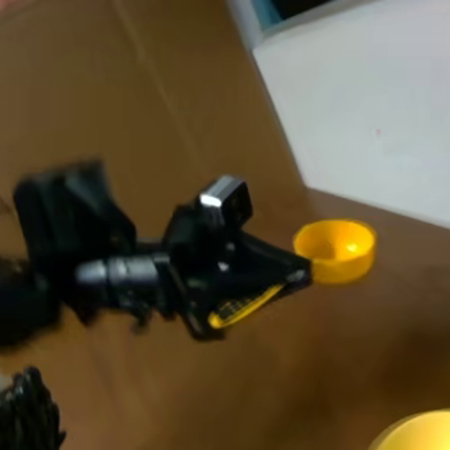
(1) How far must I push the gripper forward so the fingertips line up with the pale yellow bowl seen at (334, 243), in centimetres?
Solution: Approx. 26.8 centimetres.
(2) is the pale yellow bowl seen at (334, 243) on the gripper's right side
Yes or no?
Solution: Yes.
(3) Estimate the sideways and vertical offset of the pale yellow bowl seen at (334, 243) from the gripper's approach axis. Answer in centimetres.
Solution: 6.7 centimetres right / 8.7 centimetres down.
